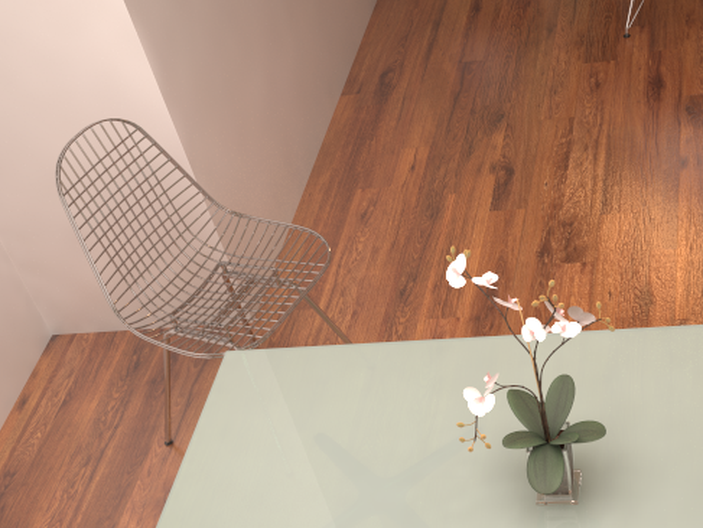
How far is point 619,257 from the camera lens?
389 cm

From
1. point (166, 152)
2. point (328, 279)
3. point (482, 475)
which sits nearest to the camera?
point (482, 475)

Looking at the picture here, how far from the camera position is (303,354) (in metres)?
3.00

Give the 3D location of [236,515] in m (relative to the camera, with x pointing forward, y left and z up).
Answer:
(2.63, 0.24, -0.52)

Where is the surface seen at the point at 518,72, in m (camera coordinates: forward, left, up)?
(4.93, -0.64, 0.72)

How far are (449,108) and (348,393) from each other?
2206mm

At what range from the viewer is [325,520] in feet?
8.39

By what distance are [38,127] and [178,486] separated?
4.73 ft

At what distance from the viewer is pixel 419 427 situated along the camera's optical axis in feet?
8.87

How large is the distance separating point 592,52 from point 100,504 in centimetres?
256

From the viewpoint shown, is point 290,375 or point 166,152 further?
point 166,152

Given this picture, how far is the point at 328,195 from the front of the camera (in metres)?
4.58

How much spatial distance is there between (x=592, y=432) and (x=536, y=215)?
75.3 inches

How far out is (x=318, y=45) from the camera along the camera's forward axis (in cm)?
492

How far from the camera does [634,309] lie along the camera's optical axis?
369 cm

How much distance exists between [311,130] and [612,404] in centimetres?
239

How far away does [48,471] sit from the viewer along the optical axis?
12.4 ft

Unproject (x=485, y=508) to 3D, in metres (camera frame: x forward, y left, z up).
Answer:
(2.47, -0.26, -0.48)

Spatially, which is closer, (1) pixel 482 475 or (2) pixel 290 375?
(1) pixel 482 475

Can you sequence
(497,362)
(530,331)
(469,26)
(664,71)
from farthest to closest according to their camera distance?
(469,26), (664,71), (497,362), (530,331)

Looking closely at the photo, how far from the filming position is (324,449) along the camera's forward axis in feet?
8.94

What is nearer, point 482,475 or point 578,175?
point 482,475

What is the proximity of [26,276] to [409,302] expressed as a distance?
1.22 metres
